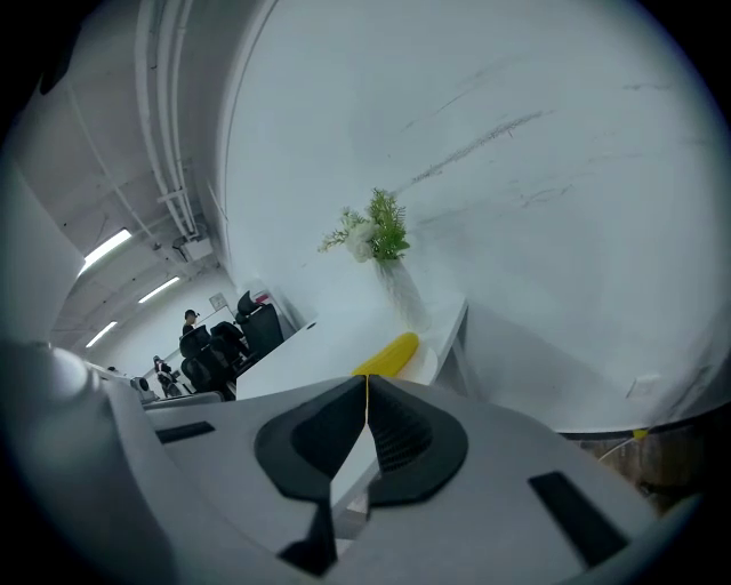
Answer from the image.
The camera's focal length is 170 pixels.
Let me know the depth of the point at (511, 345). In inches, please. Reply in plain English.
In this image, the depth of the point at (511, 345) is roughly 15.3 in.

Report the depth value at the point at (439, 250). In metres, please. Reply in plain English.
The estimated depth of the point at (439, 250) from the camera is 0.407 m.

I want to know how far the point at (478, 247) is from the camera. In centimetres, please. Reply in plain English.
In this image, the depth of the point at (478, 247) is roughly 34.3 cm.

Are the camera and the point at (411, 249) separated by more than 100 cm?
Nope

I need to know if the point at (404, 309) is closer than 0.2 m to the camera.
Nope

